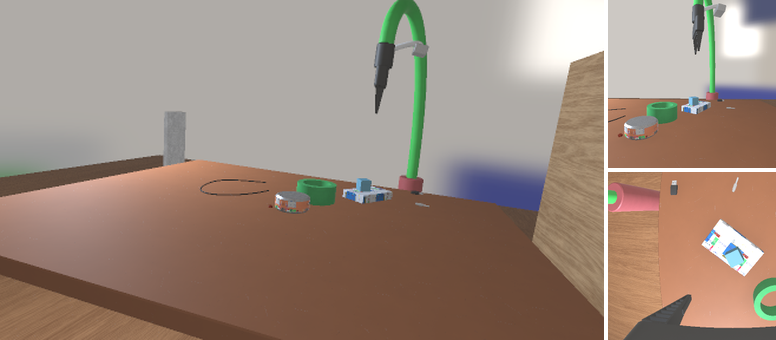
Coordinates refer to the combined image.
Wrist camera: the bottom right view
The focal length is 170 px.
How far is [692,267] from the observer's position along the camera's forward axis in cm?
45.0

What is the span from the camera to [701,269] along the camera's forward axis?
44.4 cm

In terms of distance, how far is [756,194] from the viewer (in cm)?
35.4

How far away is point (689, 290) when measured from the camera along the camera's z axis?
0.473 metres

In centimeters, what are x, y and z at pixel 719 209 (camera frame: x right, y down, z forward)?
(6.6, -11.5, 38.9)

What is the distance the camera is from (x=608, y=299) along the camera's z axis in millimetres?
1882

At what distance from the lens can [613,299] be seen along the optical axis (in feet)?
6.068

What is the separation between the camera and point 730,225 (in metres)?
0.392

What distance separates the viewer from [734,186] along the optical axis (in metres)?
0.357

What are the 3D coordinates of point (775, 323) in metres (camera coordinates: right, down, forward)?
(0.241, 0.213, 0.426)

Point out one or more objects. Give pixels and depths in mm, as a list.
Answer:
- box (730, 241): 379 mm
- plug (735, 185): 356 mm
- USB stick (674, 188): 400 mm
- cube (734, 257): 354 mm
